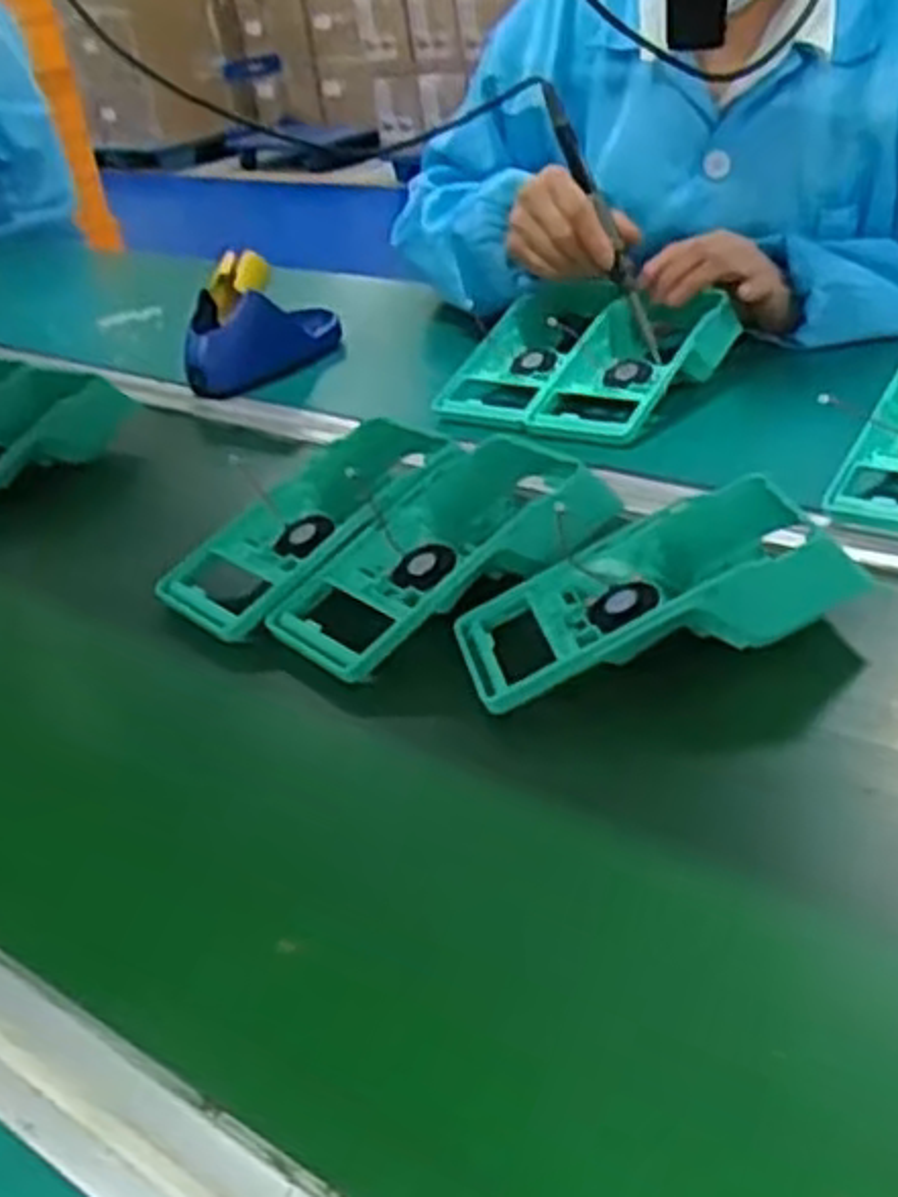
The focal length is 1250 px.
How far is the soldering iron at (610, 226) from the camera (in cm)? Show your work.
Edges: (545, 82), (658, 357)
True size parallel to the image plane ≈ 20.7 cm
Size in pixels = √((658 - 545)² + (357 - 82)²) = 297 px
Depth = focal length × true size / size in pixels = 1250 × 20.7 / 297 = 87.1 cm
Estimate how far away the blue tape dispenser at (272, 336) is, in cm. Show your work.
Edges: (186, 333), (342, 333)
True size parallel to the image plane ≈ 12.3 cm
Size in pixels = 342 - 186 = 156 px
Depth = focal length × true size / size in pixels = 1250 × 12.3 / 156 = 98.6 cm
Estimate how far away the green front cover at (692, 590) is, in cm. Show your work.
Edges: (468, 677), (832, 538)
True size parallel to the image plane ≈ 18.2 cm
Size in pixels = √((832 - 468)² + (677 - 538)²) = 390 px
Depth = focal length × true size / size in pixels = 1250 × 18.2 / 390 = 58.3 cm
